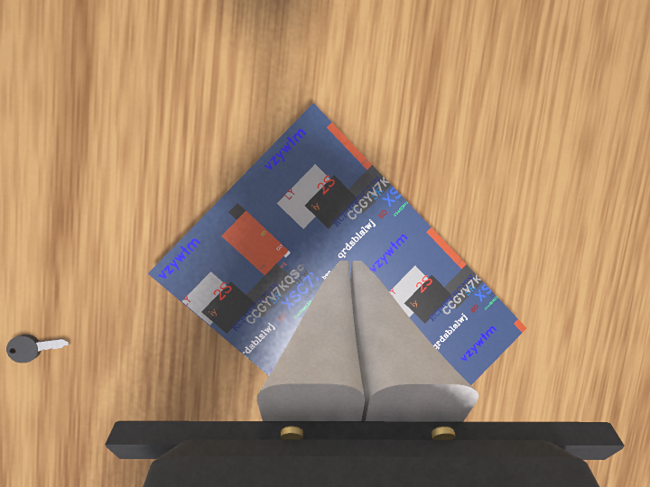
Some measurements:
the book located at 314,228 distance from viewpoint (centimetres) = 22.7
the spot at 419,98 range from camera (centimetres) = 24.0
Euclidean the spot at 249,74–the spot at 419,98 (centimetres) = 12.2
